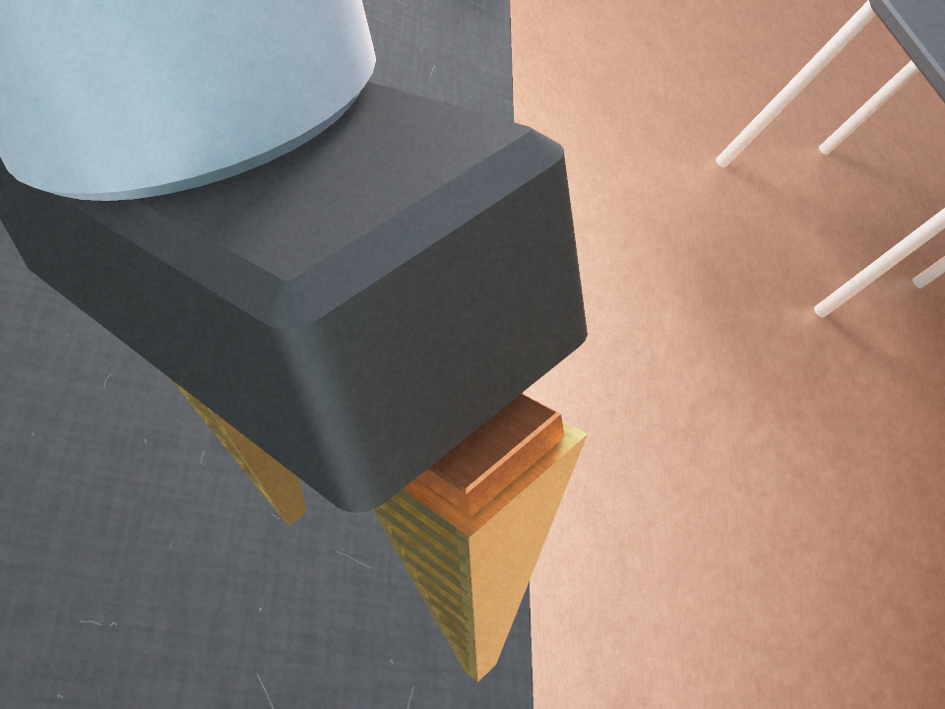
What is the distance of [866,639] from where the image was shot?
4.950 ft

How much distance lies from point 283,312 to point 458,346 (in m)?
0.029

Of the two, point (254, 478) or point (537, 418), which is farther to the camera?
point (254, 478)

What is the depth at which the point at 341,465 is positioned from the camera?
13.0 centimetres

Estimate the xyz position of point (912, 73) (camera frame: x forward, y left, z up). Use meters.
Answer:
(2.040, -0.939, 0.600)

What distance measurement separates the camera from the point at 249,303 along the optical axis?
12.0 cm

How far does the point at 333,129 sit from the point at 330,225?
0.030 m

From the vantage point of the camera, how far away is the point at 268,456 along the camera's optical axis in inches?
9.87

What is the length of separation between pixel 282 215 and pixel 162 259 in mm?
19

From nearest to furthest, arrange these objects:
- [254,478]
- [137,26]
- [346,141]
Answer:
[137,26] → [346,141] → [254,478]

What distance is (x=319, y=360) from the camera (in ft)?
0.392

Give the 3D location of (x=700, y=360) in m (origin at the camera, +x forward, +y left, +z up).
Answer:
(1.671, -0.399, -0.011)

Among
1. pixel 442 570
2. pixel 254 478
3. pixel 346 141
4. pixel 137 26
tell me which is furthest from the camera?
pixel 254 478

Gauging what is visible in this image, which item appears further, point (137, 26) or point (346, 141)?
point (346, 141)

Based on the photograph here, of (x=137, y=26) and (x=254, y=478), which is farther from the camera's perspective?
(x=254, y=478)

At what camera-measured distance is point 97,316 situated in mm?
186

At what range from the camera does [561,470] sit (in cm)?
15.7

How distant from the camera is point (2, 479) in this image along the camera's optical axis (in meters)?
0.460

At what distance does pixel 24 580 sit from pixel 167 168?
0.371 metres

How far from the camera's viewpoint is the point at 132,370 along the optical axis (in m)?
0.518

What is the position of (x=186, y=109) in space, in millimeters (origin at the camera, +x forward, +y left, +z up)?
(131, 39, 34)

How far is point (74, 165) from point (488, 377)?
0.220ft

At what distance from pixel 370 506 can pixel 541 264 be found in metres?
0.043
